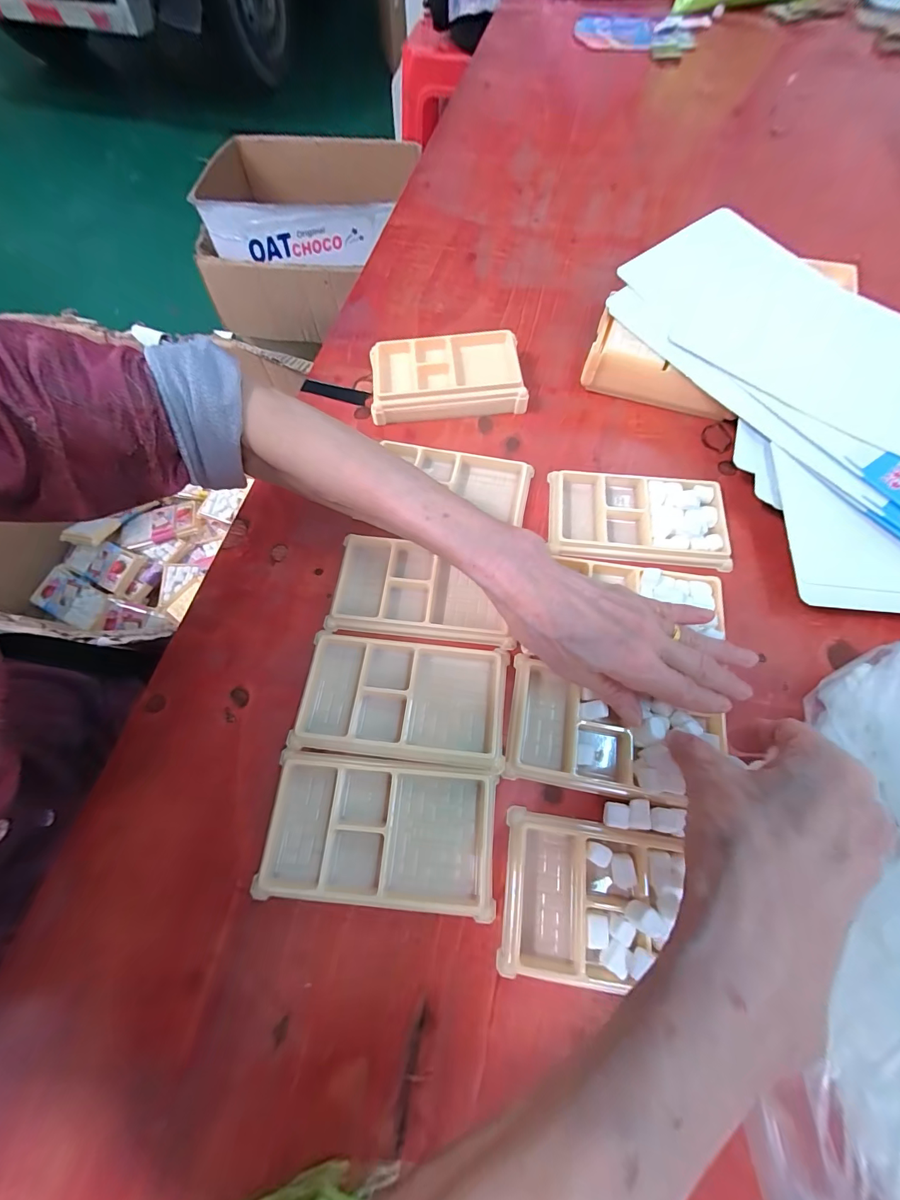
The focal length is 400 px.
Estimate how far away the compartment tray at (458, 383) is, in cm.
37.2
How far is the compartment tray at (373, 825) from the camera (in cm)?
23.9
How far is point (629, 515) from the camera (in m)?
0.31
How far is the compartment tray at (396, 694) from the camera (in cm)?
26.6
